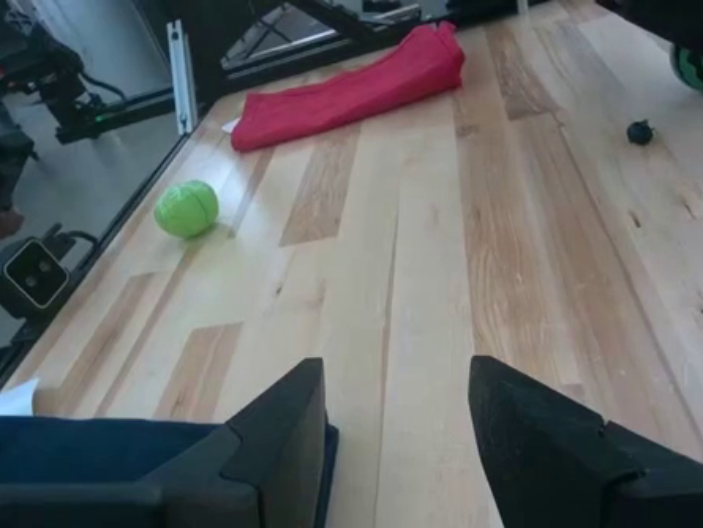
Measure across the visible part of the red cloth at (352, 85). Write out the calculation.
Actual size ≈ 24.0 cm
Endpoints: (237, 125), (460, 49)
Size in pixels = √((460 - 237)² + (125 - 49)²) = 236 px
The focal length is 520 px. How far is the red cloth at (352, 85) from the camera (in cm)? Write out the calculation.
Distance from the camera = focal length × actual size / size in pixels = 520 × 24.0 / 236 = 52.9 cm
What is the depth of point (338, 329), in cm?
28.9
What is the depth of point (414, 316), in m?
0.278
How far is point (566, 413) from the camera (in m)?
0.076
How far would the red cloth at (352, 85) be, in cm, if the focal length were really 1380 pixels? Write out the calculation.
Distance from the camera = focal length × actual size / size in pixels = 1380 × 24.0 / 236 = 140.3 cm
